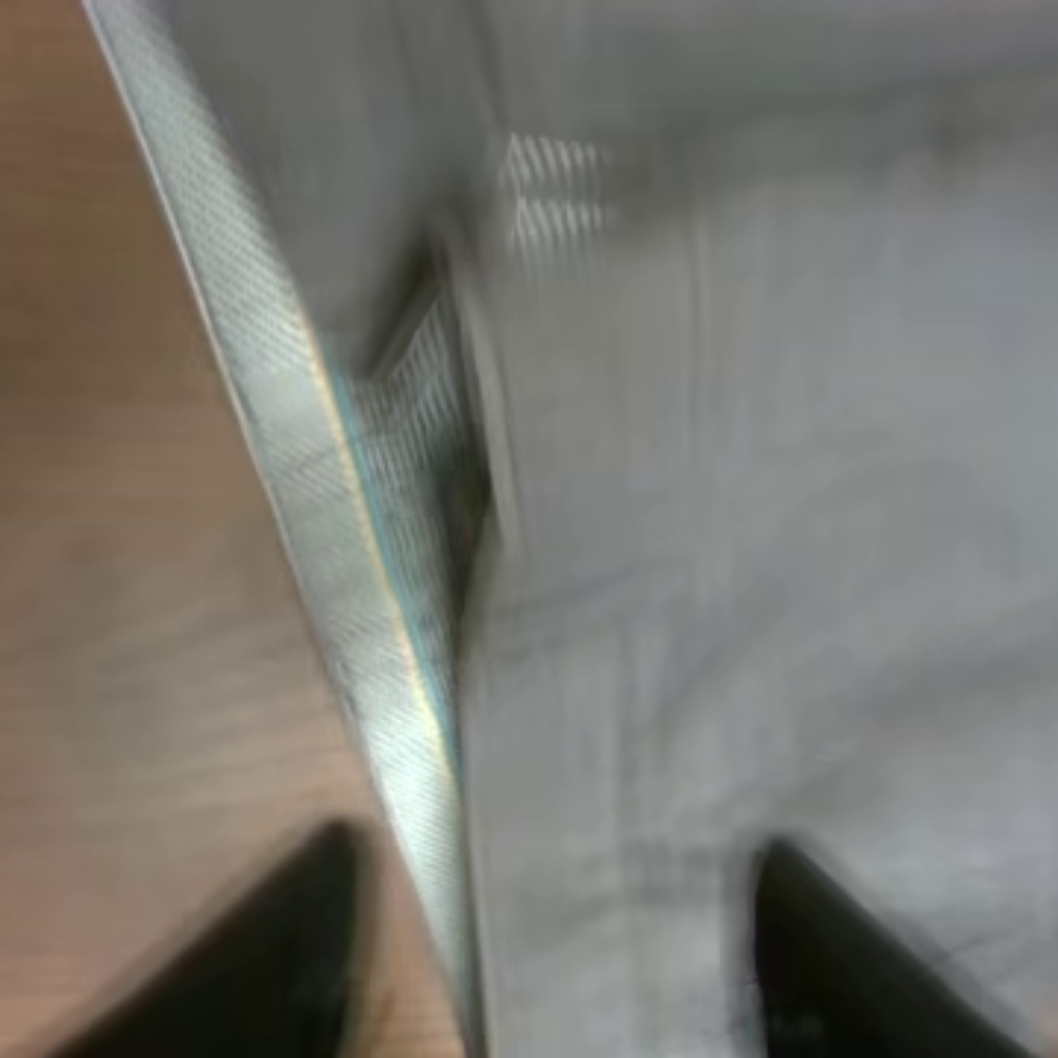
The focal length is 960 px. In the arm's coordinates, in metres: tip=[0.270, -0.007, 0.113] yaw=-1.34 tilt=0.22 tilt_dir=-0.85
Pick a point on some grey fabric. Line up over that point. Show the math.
Grey fabric: pixel (991, 586)
Spot straight below the gripper: (450, 490)
Gap right in the picture ~ 0.140 m
Gap up in the picture ~ -0.034 m
Picture right, in the arm's axes = (cos(yaw), sin(yaw)) = (cos(-1.34), sin(-1.34)) = (0.229, -0.973)
Picture up, in the arm's axes = (-sin(yaw), cos(yaw)) = (0.973, 0.229)
Move = gap right * picture right + gap up * picture up = 0.140 * (0.229, -0.973) + (-0.034) * (0.973, 0.229) = (-0.001, -0.144) m
Target = tip + move = (0.270, -0.007) + (-0.001, -0.144) = (0.269, -0.151) m
Length of the move = sqrt((-0.001)**2 + (-0.144)**2) = 0.144 m
Lined up before moving (within 0.02 m)? 0.144 >= 0.02, so no
